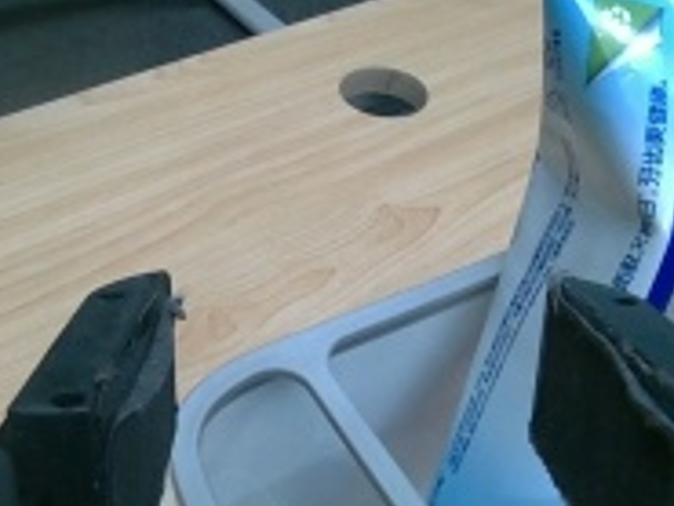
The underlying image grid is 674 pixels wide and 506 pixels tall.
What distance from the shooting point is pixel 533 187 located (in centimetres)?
17.8

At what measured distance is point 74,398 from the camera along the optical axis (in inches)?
2.83

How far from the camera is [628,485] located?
0.081m

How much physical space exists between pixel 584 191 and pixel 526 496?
0.066 metres

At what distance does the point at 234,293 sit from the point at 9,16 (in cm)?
158.6

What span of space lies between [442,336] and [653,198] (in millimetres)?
62

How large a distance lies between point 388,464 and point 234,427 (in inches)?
1.34

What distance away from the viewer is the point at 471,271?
0.634ft

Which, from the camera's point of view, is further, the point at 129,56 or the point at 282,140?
the point at 129,56

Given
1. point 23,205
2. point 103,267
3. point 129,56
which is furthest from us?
point 129,56

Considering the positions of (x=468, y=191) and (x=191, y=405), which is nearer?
(x=191, y=405)

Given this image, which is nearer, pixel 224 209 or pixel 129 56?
pixel 224 209

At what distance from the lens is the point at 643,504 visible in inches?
3.07

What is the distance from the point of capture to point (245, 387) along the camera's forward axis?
164 millimetres

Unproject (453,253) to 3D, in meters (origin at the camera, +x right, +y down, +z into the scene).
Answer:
(0.052, 0.000, 0.362)

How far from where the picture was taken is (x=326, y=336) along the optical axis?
0.172 meters

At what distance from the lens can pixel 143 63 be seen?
1.603m

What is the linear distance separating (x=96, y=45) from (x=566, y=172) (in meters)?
1.618

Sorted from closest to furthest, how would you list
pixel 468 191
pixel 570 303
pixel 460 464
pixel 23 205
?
pixel 570 303 → pixel 460 464 → pixel 23 205 → pixel 468 191

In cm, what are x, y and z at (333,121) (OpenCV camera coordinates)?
(-0.3, -6.9, 42.3)

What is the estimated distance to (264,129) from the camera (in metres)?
0.412

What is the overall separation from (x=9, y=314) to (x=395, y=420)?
186mm

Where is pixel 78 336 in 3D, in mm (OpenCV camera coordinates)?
(-28, 9, 84)
